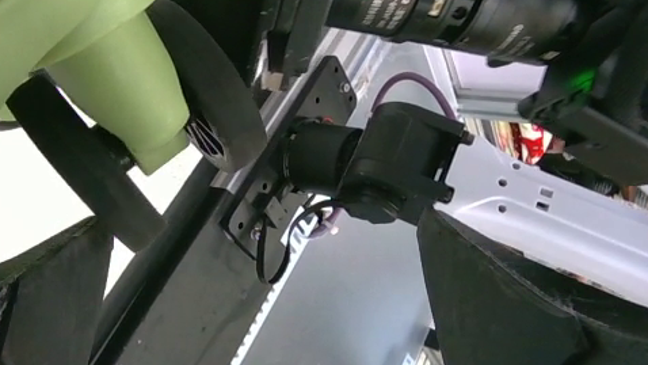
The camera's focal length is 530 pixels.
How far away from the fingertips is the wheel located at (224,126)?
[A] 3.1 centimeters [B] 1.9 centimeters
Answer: [A] 3.1 centimeters
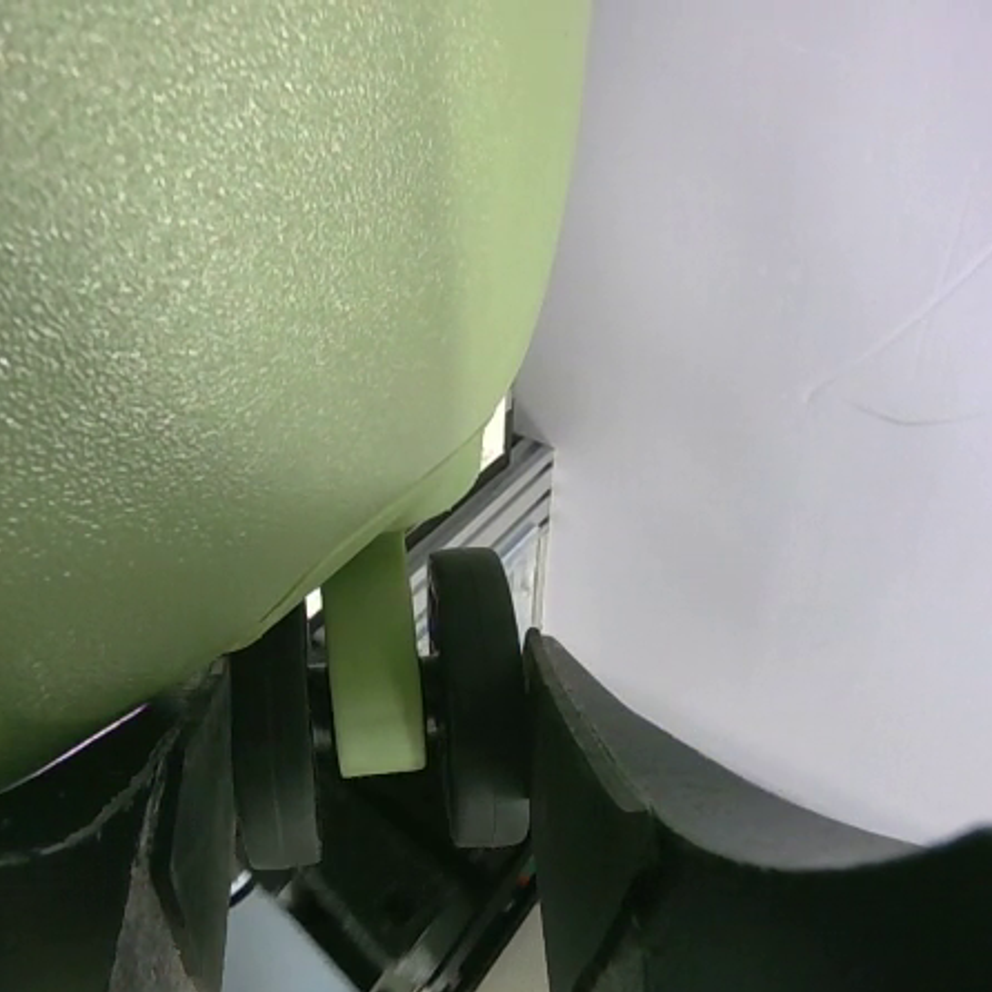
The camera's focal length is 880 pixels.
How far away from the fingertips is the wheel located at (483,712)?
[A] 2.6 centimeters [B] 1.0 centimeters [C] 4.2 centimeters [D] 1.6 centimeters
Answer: [A] 2.6 centimeters
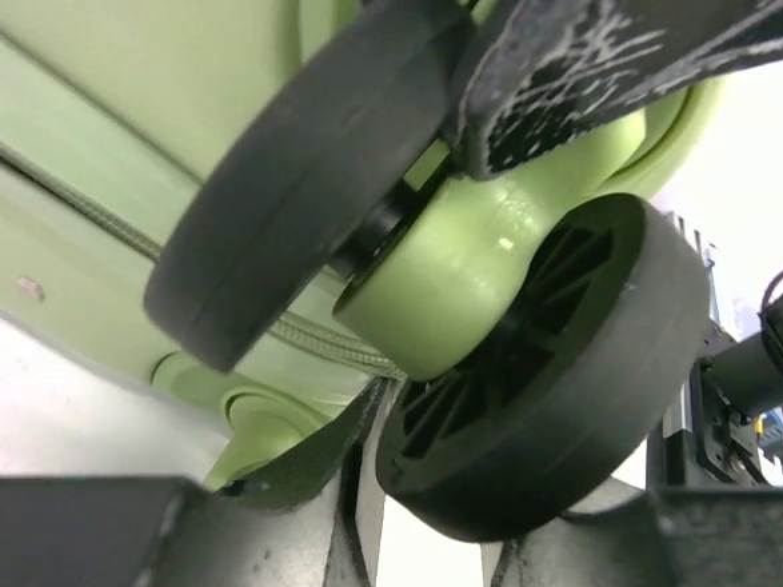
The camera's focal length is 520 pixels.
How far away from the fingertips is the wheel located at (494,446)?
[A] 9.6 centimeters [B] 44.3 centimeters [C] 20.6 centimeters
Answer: [A] 9.6 centimeters
